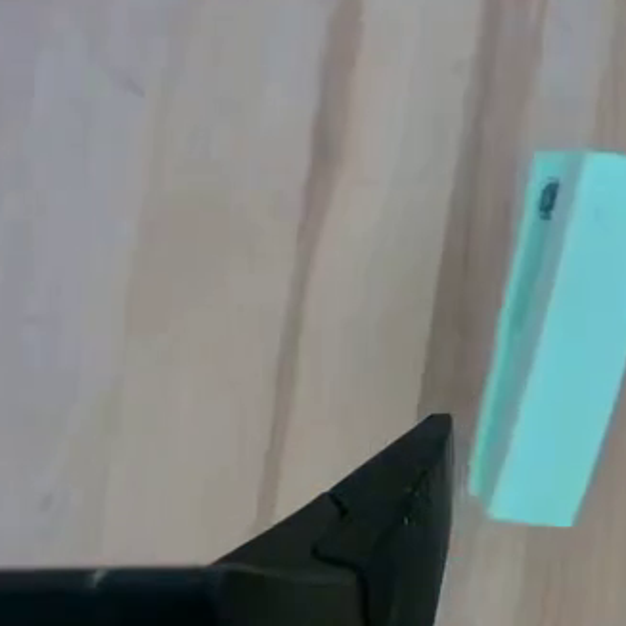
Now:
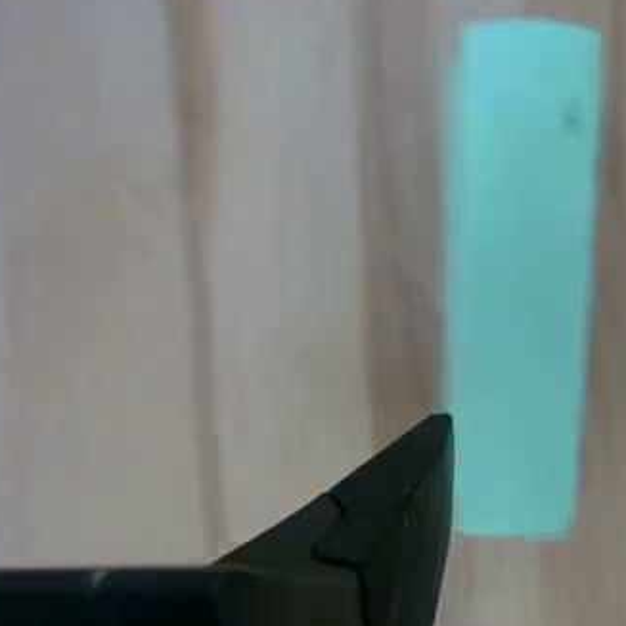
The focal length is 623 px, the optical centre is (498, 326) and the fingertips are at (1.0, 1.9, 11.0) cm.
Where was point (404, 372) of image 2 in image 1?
[453, 388]
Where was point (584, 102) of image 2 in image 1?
out of view
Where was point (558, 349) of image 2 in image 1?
[602, 390]
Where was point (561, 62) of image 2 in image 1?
out of view
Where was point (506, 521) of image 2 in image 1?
[529, 512]
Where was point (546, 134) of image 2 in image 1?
[625, 238]
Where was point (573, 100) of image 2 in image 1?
out of view
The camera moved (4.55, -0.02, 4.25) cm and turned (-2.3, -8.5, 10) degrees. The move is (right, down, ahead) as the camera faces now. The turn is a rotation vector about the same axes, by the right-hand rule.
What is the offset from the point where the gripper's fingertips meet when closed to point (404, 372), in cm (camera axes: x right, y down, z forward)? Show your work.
Match in image 1: (453, 388)
Lens distortion: small
With the camera's turn undone = (453, 388) rotated by (2.3, 8.5, -10) degrees = (554, 362)
Disparity in x = 554 - 404 = 150 px
Pixels from centre = 554 - 498 = 56 px
Depth = (focal length × move right - pixels from centre × move ahead) / disparity = (623 × 4.55 - 56 × 4.25) / 150 = (2834.65 - 238) / 150 = 2596.65 / 150 = 17.3 cm
Right of the camera = (x - centre x) × depth / focal length = (404 - 498) × 17.3 / 623 = -2.6 cm
Down from the camera = (y - centre y) × depth / focal length = (372 - 326) × 17.3 / 623 = 1.3 cm
From the fingertips = (right, down, depth) - fingertips = (-2.6, 1.3, 17.3) - (1.0, 1.9, 11.0) = (-3.6, -0.6, 6.3) cm
Between the fingers? no
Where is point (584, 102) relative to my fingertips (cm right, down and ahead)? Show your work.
Match in image 1: out of view, so can't triangulate
Depth ≈ 12.0 cm
Right of the camera = (x - centre x) × depth / focal length = (584 - 498) × 12.0 / 623 = 1.7 cm
Down from the camera = (y - centre y) × depth / focal length = (102 - 326) × 12.0 / 623 = -4.3 cm
From the fingertips = (right, down, depth) - fingertips = (1.7, -4.3, 12.0) - (1.0, 1.9, 11.0) = (0.7, -6.2, 1.0) cm
Between the fingers? no
